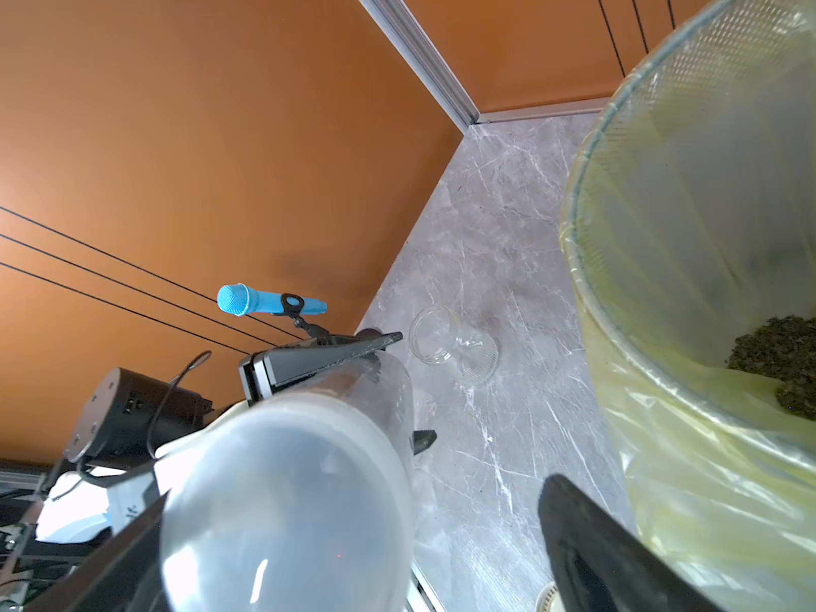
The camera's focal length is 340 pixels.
How far left or right of the fingertips is the yellow bag @ (688, 477), in m?
0.126 right
Quick check: fingertips to the yellow bag @ (688, 477), along the approach axis, how far, in m?
0.032
